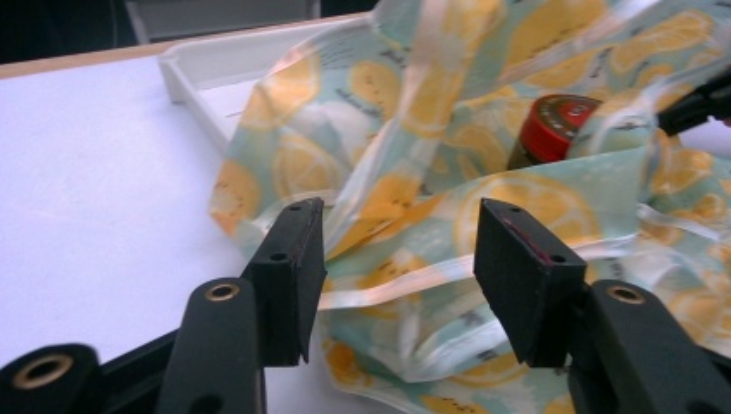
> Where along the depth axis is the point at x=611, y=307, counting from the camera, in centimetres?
6.1 cm.
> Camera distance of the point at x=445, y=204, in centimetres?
14.7 cm.
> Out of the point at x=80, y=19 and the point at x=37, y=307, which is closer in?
The point at x=37, y=307.
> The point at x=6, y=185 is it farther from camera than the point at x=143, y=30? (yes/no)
No.
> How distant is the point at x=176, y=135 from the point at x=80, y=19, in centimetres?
154.5 cm.
